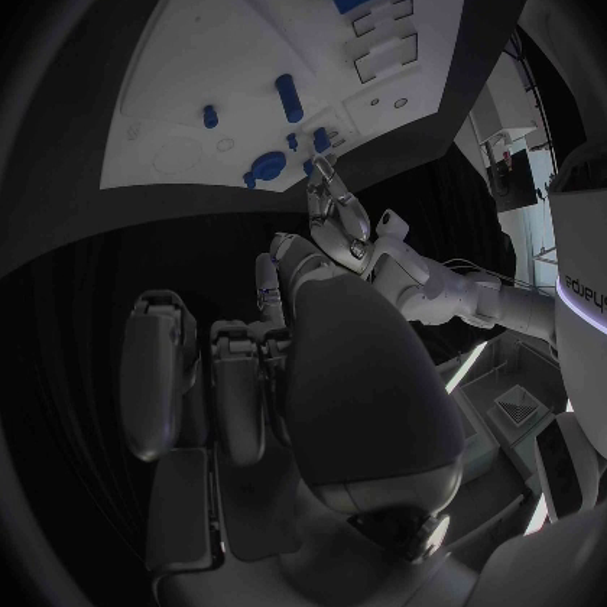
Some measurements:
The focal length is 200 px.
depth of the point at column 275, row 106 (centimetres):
16.4
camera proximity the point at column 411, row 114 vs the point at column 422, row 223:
point at column 411, row 114
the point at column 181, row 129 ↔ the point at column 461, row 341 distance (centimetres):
160.4
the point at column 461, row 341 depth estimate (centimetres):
108.5
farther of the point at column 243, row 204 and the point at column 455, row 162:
point at column 455, row 162
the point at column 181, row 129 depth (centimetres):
14.8
